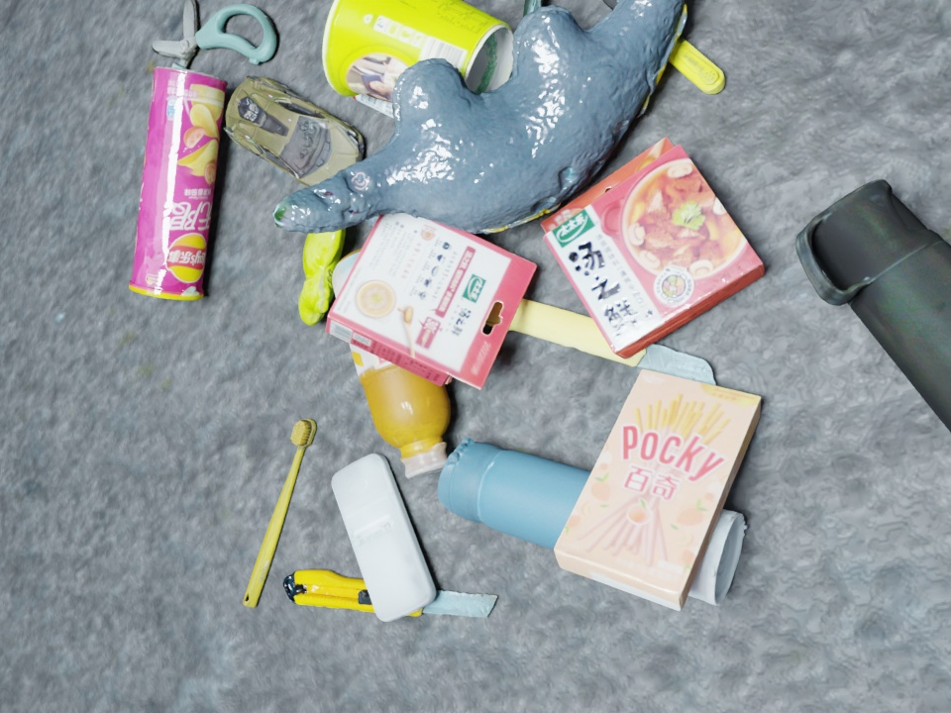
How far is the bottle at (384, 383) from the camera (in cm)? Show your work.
Edges: (331, 277), (445, 459)
True span parallel to the image plane ≈ 17.5 cm
Apparent span = √((445 − 331)² + (459 − 277)²) = 215 px
Focal length ≈ 910 px
Distance = focal length × true span / apparent span = 910 × 17.5 / 215 = 74.1 cm
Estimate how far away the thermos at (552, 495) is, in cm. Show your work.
Edges: (444, 464), (737, 565)
True span parallel to the image plane ≈ 22.5 cm
Apparent span = √((737 − 444)² + (565 − 464)²) = 310 px
Distance = focal length × true span / apparent span = 910 × 22.5 / 310 = 66.0 cm
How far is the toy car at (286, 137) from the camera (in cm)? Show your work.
Edges: (234, 90), (353, 163)
True span parallel to the image plane ≈ 12.8 cm
Apparent span = √((353 − 234)² + (163 − 90)²) = 140 px
Distance = focal length × true span / apparent span = 910 × 12.8 / 140 = 83.2 cm
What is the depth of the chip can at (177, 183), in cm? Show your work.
Edges: (191, 70), (164, 298)
True span parallel to the image plane ≈ 22.0 cm
Apparent span = √((191 − 164)² + (298 − 70)²) = 230 px
Distance = focal length × true span / apparent span = 910 × 22.0 / 230 = 87.0 cm
